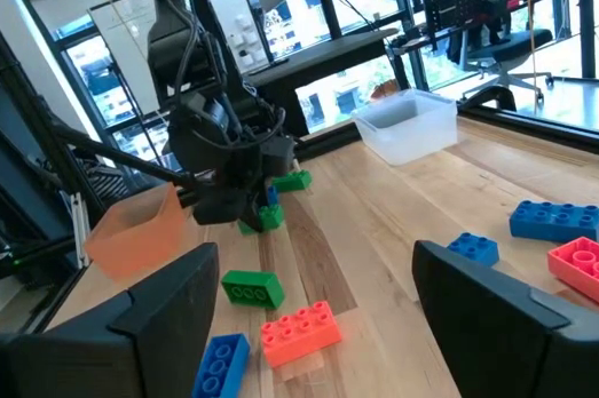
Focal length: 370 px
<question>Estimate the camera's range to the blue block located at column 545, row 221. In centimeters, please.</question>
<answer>around 33 cm</answer>
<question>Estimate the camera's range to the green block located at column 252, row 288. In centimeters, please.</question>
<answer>around 38 cm</answer>
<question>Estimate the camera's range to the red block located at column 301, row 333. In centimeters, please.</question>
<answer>around 31 cm</answer>
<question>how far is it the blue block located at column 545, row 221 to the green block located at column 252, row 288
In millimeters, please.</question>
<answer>around 281 mm</answer>
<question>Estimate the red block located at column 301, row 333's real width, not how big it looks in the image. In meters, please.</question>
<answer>around 0.03 m</answer>
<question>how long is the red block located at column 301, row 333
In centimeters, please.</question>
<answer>around 7 cm</answer>
